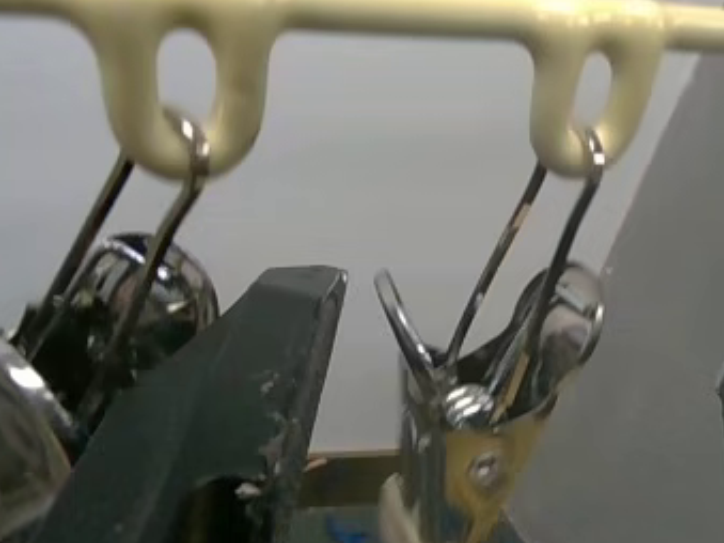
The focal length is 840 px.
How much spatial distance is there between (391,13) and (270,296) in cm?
3.3

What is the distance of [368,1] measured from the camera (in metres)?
0.089

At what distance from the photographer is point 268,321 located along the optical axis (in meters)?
0.085

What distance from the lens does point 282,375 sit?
7.6 cm

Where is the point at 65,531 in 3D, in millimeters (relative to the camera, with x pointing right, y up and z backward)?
(-21, -19, -63)

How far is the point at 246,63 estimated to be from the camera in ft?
0.288

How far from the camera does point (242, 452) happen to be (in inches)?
2.65

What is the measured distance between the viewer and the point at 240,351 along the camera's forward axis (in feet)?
0.262

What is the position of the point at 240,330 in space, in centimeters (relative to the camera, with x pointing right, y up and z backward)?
(-1.2, -0.6, -8.4)

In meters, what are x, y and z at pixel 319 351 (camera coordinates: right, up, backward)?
(-0.004, -0.008, -0.087)

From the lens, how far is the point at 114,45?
0.083 metres

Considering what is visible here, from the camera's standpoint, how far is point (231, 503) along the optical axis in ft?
0.214

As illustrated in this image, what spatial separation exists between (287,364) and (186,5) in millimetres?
36

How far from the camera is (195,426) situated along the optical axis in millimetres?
70
